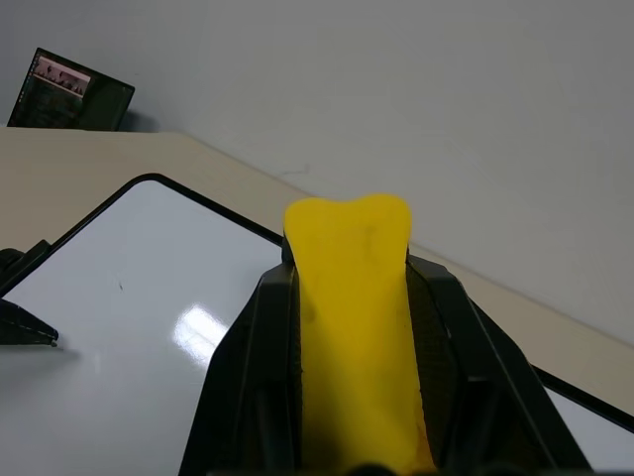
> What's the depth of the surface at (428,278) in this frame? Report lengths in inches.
Estimated at 3.3 in.
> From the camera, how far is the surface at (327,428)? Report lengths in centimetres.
Close to 8.1 cm.
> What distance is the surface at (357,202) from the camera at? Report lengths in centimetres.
Roughly 10.6 cm from the viewpoint.
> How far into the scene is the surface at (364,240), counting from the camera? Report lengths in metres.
The camera is 0.100 m from the surface at (364,240).
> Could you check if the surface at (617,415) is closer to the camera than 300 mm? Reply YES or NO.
YES
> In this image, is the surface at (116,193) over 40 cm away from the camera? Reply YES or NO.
NO
